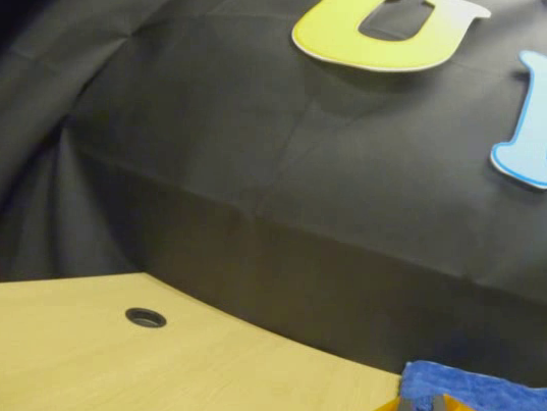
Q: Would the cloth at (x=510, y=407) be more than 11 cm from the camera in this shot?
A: yep
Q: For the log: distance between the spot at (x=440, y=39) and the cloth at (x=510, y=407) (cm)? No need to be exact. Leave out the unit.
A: 69
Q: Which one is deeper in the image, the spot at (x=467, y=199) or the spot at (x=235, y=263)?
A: spot at (x=235, y=263)
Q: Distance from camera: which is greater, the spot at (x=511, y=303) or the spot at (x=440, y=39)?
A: spot at (x=440, y=39)
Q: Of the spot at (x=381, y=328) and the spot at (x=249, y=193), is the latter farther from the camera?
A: yep
